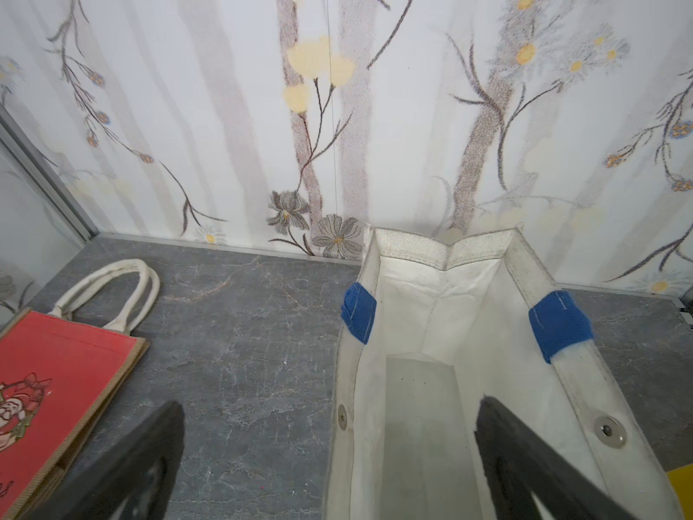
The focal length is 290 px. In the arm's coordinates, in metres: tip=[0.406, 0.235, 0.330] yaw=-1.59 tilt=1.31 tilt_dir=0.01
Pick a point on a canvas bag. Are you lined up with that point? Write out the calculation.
Canvas bag: at (450, 313)
Where the gripper would land if lowered vertically: (344, 491)
Offset right in the image ≈ 0.117 m
Offset up in the image ≈ 0.162 m
Image right, in the arm's axes = (cos(yaw), sin(yaw)) = (cos(-1.59), sin(-1.59)) = (-0.019, -1.000)
Image up, in the arm's axes = (-sin(yaw), cos(yaw)) = (1.000, -0.019)
Move = offset right × image right + offset up × image up = 0.117 × (-0.019, -1.000) + 0.162 × (1.000, -0.019) = (0.160, -0.120) m
New position = tip + move = (0.406, 0.235) + (0.160, -0.120) = (0.566, 0.115) m
Length of the move = √(0.160² + (-0.120)²) = 0.200 m
Lined up (within 0.02 m)? 0.200 ≥ 0.02, so no
